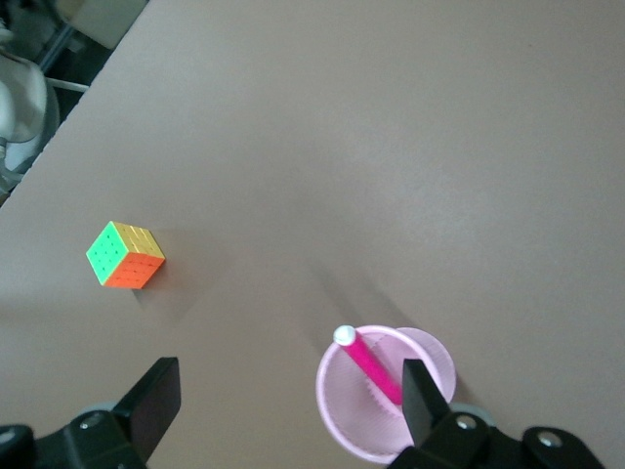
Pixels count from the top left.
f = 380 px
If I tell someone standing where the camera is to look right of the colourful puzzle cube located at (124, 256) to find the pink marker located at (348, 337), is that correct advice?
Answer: yes
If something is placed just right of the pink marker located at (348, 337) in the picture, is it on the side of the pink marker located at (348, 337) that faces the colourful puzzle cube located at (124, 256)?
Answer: no
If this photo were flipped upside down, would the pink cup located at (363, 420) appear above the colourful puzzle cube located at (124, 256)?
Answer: yes
